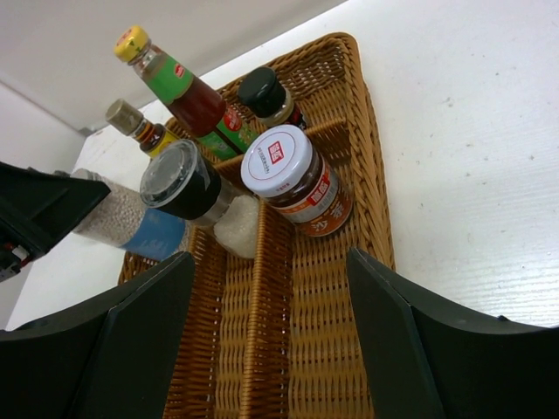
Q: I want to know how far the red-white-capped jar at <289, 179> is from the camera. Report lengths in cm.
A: 25.2
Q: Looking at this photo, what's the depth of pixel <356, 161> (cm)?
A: 27.5
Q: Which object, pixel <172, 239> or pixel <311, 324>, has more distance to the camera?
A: pixel <172, 239>
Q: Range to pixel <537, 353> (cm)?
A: 4.2
